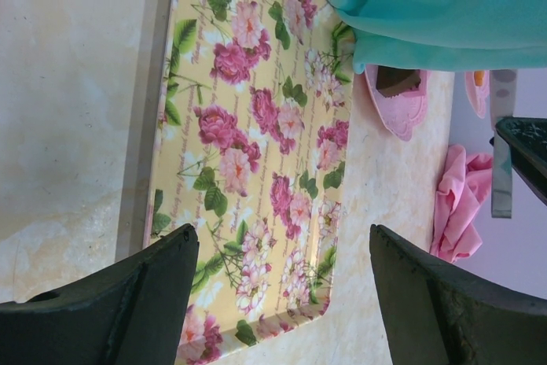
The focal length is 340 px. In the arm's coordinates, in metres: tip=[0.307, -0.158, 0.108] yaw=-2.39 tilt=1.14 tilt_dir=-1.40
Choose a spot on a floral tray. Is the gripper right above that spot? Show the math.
Floral tray: at (253, 117)
Spot straight below the gripper: (166, 219)
Error right in the picture: about 0.070 m
Error up in the picture: about 0.073 m
Picture right, in the arm's axes = (cos(yaw), sin(yaw)) = (cos(-2.39), sin(-2.39)) = (-0.731, -0.683)
Picture up, in the arm's axes = (-sin(yaw), cos(yaw)) = (0.683, -0.731)
Move = error right * picture right + error up * picture up = 0.070 * (-0.731, -0.683) + 0.073 * (0.683, -0.731) = (-0.001, -0.101) m
New position = tip + move = (0.307, -0.158) + (-0.001, -0.101) = (0.306, -0.259) m
Length of the move = sqrt((-0.001)^2 + (-0.101)^2) = 0.101 m
Lined up (within 0.02 m)? 0.101 >= 0.02, so no
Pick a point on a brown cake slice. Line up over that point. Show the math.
Brown cake slice: at (398, 80)
Spot straight below the gripper: (166, 219)
Error right in the picture: about 0.294 m
Error up in the picture: about 0.151 m
Picture right, in the arm's axes = (cos(yaw), sin(yaw)) = (cos(-2.39), sin(-2.39)) = (-0.731, -0.683)
Picture up, in the arm's axes = (-sin(yaw), cos(yaw)) = (0.683, -0.731)
Move = error right * picture right + error up * picture up = 0.294 * (-0.731, -0.683) + 0.151 * (0.683, -0.731) = (-0.112, -0.311) m
New position = tip + move = (0.307, -0.158) + (-0.112, -0.311) = (0.195, -0.469) m
Length of the move = sqrt((-0.112)^2 + (-0.311)^2) = 0.331 m
Already lined up (within 0.02 m)? 0.331 >= 0.02, so no
